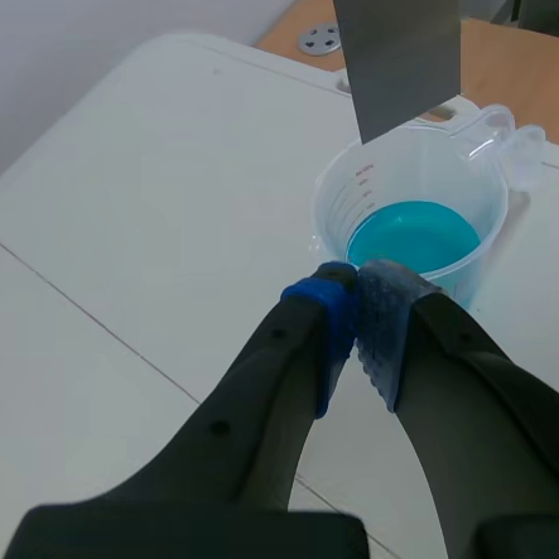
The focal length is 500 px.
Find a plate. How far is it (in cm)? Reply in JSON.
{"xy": [395, 32], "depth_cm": 19.8}
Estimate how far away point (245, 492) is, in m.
0.061
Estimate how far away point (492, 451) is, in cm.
7.5
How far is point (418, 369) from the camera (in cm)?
10.1
